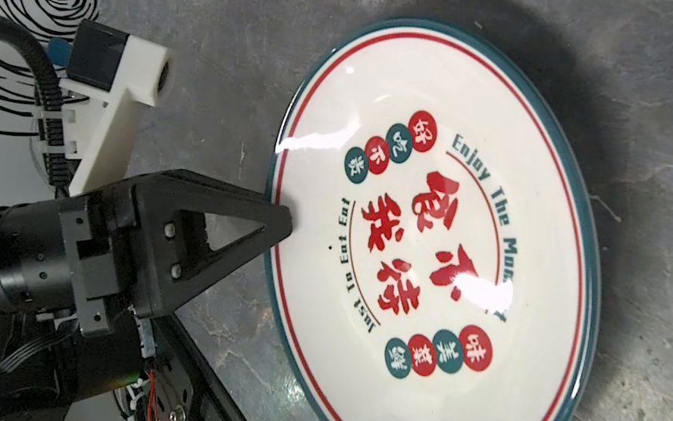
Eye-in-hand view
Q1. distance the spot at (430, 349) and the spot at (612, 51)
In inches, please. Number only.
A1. 6

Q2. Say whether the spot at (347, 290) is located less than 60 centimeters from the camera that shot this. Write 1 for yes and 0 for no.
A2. 1

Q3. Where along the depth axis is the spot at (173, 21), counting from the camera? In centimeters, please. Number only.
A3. 45

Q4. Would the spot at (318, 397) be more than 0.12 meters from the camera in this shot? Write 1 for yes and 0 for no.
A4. 1

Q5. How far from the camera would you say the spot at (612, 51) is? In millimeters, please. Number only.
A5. 170

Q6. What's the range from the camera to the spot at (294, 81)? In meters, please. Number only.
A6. 0.32

